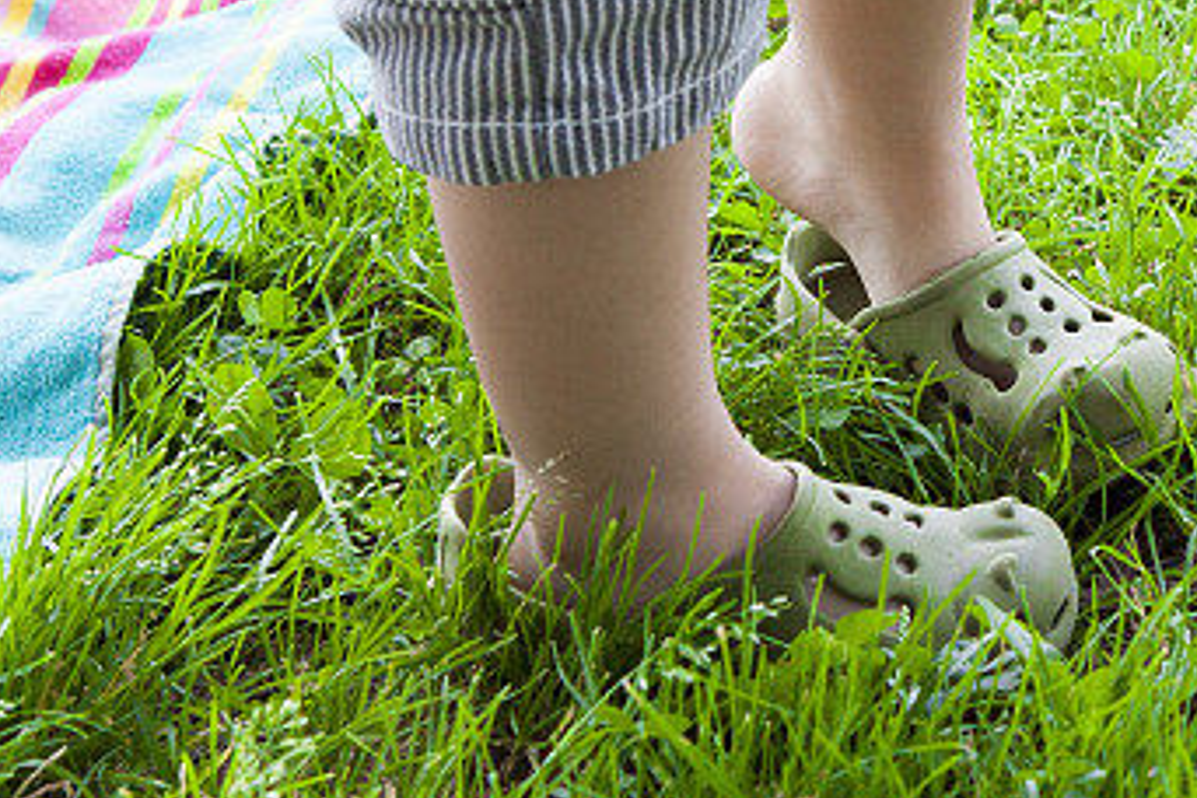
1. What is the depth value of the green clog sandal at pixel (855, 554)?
approx. 68.3 cm
